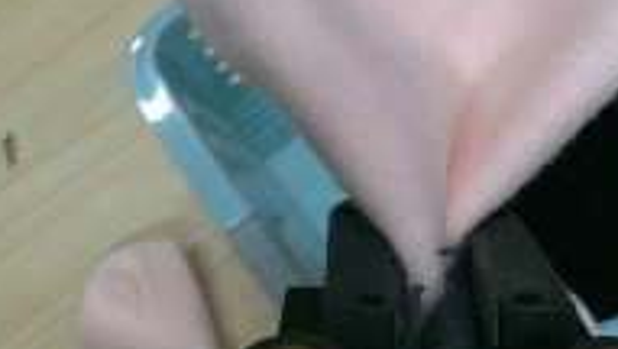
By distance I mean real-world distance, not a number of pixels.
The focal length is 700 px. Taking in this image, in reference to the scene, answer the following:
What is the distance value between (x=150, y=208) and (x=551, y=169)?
16.0cm

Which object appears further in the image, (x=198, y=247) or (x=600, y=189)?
(x=198, y=247)

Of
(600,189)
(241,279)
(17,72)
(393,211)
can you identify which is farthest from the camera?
(17,72)

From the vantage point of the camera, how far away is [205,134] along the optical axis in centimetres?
21.3

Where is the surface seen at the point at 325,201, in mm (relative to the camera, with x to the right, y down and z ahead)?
(7, 11, 282)

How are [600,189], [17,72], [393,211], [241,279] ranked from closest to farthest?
[393,211], [600,189], [241,279], [17,72]

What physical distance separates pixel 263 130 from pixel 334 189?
37 millimetres

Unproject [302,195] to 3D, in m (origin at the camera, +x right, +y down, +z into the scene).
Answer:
(-0.002, 0.009, 0.282)

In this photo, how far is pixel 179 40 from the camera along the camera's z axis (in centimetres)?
22.3

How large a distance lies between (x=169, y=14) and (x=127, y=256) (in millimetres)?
113

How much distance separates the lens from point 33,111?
30.5cm

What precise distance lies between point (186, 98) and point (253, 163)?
0.045 meters

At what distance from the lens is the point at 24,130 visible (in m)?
0.304

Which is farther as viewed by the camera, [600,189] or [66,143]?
[66,143]

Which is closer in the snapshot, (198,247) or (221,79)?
(221,79)

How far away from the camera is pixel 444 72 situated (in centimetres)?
9.2

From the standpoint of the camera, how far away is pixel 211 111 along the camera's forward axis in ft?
0.829

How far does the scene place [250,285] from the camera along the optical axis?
28.3cm

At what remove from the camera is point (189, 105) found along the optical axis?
0.223 m

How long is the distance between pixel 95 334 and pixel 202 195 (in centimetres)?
11.6

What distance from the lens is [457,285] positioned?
94 mm

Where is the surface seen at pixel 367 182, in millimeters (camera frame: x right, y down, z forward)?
(8, 1, 92)
